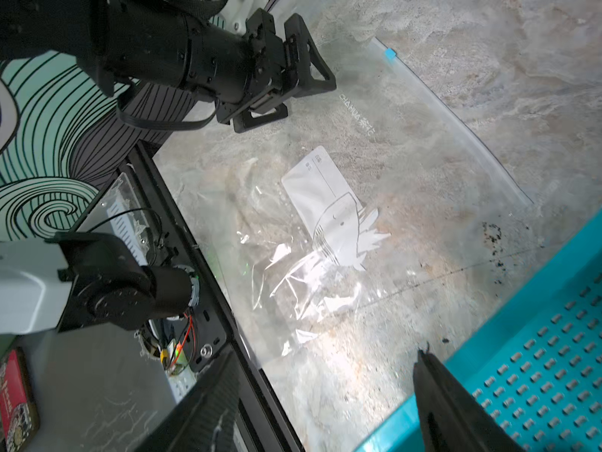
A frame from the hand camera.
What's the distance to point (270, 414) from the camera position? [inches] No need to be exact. 12 in
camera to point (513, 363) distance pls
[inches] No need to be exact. 8 in
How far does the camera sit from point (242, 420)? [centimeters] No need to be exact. 31 cm
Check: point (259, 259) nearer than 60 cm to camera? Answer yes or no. yes
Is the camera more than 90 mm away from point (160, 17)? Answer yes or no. yes
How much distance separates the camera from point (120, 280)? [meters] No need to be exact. 0.27 m
